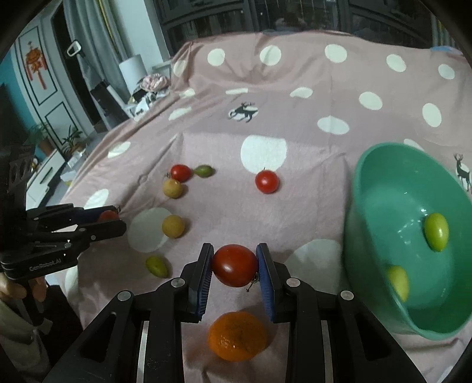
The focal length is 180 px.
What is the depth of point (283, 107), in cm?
37.5
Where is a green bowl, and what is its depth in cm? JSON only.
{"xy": [382, 225], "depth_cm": 16.0}
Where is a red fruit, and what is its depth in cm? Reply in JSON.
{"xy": [180, 173], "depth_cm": 26.0}
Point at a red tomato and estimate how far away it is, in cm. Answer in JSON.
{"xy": [235, 265], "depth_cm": 10.3}
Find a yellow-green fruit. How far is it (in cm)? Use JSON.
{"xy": [173, 224], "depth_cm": 19.8}
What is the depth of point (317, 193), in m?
0.188
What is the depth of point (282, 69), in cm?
42.8
